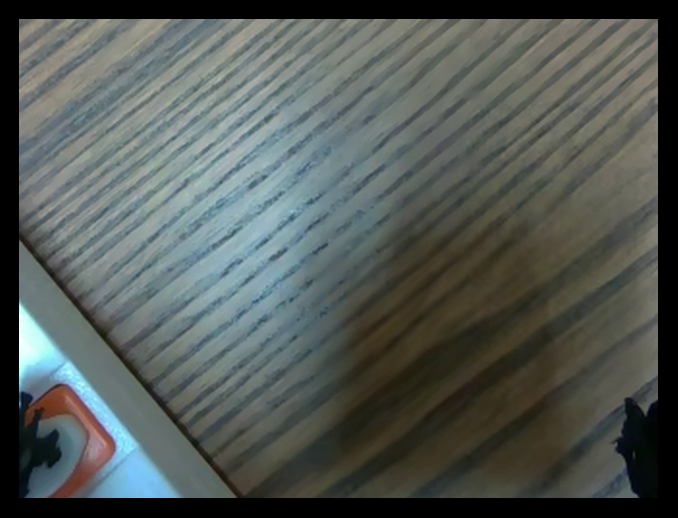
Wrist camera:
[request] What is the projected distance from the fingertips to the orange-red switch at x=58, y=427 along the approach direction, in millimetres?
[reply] 8 mm forward.
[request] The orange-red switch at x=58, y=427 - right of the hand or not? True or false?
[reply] false
